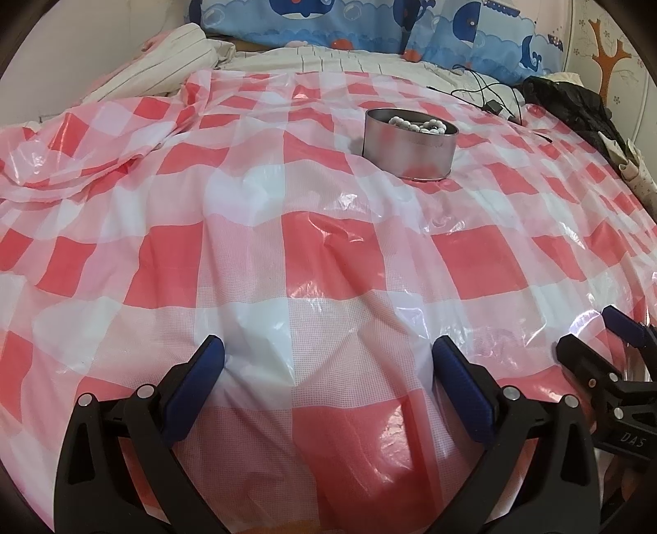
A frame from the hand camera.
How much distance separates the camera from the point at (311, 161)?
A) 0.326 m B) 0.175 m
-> B
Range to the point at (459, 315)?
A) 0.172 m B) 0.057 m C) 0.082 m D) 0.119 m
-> D
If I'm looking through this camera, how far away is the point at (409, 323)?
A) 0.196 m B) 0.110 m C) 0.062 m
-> B
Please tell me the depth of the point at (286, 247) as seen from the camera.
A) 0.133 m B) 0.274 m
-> A
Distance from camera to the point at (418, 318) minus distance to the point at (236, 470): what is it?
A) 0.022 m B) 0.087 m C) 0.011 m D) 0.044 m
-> D
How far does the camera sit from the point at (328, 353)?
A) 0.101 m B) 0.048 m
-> A
